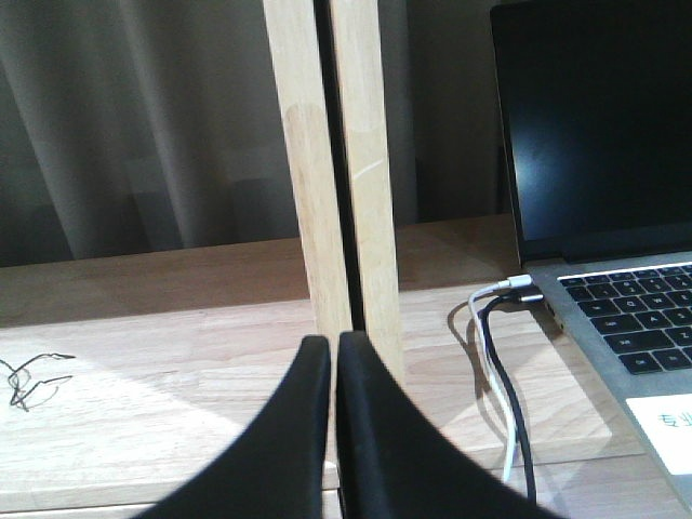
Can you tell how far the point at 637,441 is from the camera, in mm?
Close to 297 mm.
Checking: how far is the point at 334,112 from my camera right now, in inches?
It's about 8.9 in away.
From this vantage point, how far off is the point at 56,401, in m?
The depth is 0.379 m.
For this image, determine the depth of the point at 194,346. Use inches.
16.5 in, roughly.
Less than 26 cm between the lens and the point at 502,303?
No.
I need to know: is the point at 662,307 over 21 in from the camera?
No.
